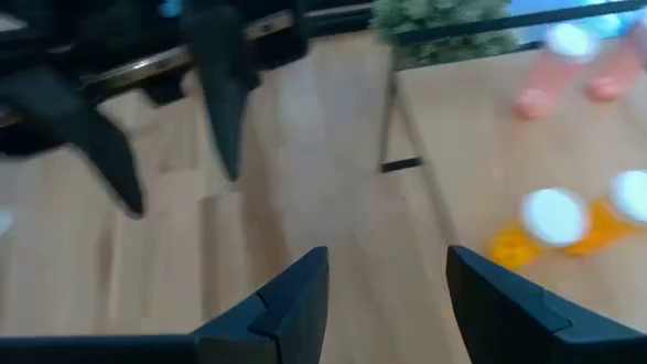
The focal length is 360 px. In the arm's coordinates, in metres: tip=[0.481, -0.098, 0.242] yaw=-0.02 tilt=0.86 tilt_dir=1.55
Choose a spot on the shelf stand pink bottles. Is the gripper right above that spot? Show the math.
Shelf stand pink bottles: pixel (573, 61)
Where the gripper would land: (370, 347)
Error right in the image ≈ 0.112 m
Error up in the image ≈ 0.132 m
Image right, in the arm's axes = (cos(yaw), sin(yaw)) = (cos(-0.02), sin(-0.02)) = (1.000, -0.020)
Image up, in the arm's axes = (-sin(yaw), cos(yaw)) = (0.020, 1.000)
Move = error right × image right + error up × image up = 0.112 × (1.000, -0.020) + 0.132 × (0.020, 1.000) = (0.115, 0.130) m
New position = tip + move = (0.481, -0.098) + (0.115, 0.130) = (0.596, 0.032) m
Length of the move = √(0.115² + 0.130²) = 0.174 m
Lined up (within 0.02 m)? 0.174 ≥ 0.02, so no
